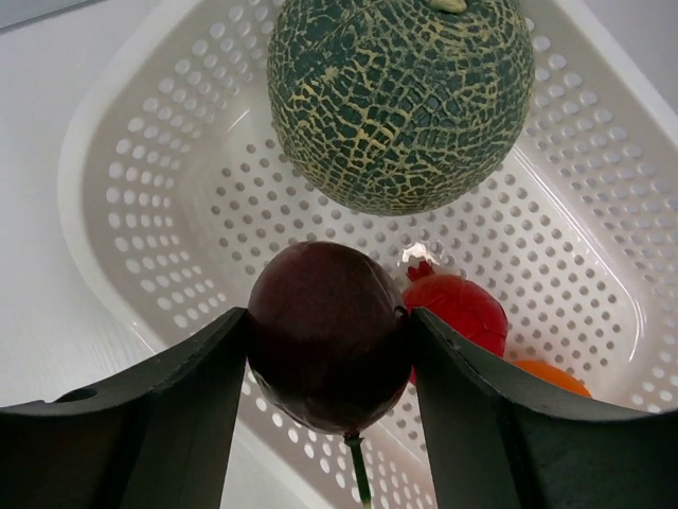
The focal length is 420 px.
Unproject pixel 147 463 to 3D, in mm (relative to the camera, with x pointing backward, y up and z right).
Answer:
(-69, -35, -32)

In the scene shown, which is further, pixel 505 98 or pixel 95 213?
pixel 95 213

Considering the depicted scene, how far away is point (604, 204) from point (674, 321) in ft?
0.299

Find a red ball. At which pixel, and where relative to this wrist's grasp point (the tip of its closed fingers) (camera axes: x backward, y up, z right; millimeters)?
(461,312), offset (-65, -8, 67)

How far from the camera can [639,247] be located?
0.247 metres

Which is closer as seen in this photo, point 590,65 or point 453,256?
point 590,65

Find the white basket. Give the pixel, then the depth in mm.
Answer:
[160,180], 230 mm

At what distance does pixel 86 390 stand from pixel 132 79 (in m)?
0.145

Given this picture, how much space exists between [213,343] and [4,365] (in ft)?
0.814

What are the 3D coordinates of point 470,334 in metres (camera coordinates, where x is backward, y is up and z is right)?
(-0.212, -0.039, 0.068)

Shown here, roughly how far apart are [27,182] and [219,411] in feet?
0.770

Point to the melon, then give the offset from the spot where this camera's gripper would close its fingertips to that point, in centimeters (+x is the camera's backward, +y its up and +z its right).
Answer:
(402, 101), offset (0.5, 7.4, 2.6)

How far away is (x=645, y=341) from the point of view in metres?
0.273

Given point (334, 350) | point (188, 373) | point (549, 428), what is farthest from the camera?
point (334, 350)

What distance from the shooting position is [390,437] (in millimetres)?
276

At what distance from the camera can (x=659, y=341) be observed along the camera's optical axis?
0.875 ft

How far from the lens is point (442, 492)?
106 millimetres

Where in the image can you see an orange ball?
[551,373]

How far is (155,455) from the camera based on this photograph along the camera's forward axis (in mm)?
72

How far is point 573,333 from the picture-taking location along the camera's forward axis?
276 millimetres

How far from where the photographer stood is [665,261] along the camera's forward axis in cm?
23.8
